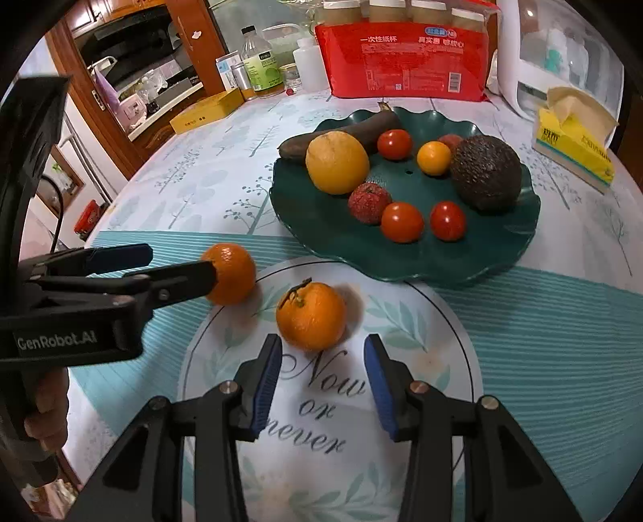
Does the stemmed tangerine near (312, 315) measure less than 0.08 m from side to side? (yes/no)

Yes.

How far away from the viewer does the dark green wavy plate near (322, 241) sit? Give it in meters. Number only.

0.162

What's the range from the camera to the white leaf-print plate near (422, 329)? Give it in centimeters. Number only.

13.6

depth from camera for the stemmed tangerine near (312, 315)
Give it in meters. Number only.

0.123

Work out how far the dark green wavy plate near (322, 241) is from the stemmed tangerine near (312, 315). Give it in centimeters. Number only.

5.8

